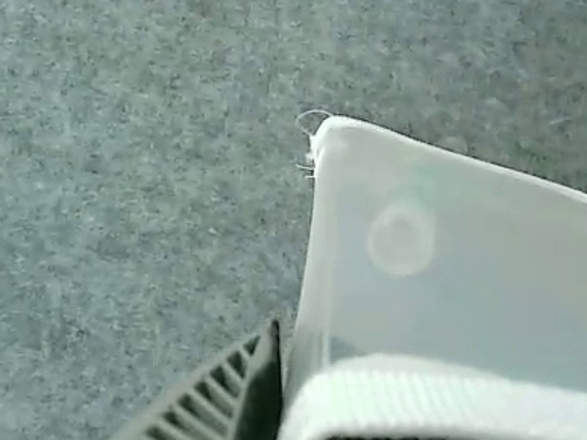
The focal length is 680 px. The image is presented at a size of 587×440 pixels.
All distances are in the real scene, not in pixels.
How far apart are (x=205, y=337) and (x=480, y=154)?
0.14 metres

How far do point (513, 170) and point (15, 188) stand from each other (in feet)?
0.67

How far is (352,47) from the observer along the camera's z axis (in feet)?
0.97

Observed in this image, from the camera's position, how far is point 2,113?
0.30 metres

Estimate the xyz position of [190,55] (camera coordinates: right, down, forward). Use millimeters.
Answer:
(-42, -68, 295)

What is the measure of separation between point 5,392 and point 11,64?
133mm

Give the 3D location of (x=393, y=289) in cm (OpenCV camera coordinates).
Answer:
(3.7, 2.5, 24.9)

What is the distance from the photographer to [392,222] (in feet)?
0.84

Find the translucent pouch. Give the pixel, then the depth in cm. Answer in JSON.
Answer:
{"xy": [508, 282], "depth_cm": 25.7}

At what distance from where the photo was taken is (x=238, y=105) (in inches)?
11.38

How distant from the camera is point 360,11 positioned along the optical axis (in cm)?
29.8

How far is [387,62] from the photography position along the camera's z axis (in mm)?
293

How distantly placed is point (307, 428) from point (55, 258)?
0.677 feet

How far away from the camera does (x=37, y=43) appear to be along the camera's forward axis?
0.988 feet

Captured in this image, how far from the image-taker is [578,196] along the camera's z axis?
0.29 meters

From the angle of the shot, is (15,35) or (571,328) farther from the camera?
(15,35)
